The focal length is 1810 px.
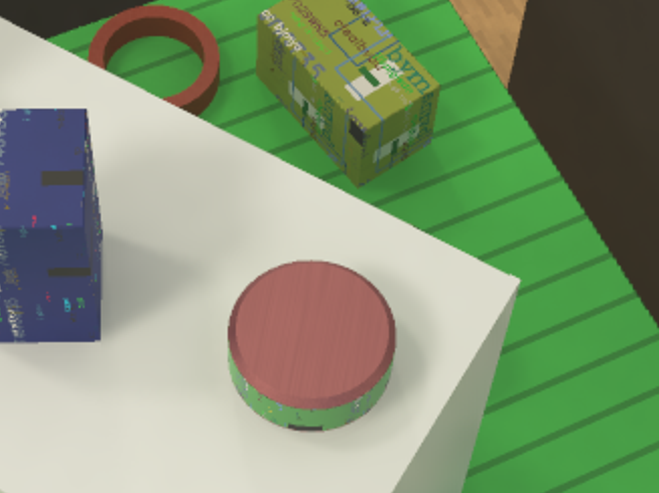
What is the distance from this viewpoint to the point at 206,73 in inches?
53.72

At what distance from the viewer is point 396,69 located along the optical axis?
131.0cm

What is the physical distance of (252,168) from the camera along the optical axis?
39.27 inches

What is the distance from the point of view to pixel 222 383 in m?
0.930

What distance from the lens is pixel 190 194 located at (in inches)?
38.86

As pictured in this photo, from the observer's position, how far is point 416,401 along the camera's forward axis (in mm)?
929

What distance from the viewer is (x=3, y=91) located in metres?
1.016

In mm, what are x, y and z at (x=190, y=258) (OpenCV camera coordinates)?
(-74, 6, 966)

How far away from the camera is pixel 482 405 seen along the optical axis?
1.087 meters

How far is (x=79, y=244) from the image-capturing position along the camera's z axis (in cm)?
85.3
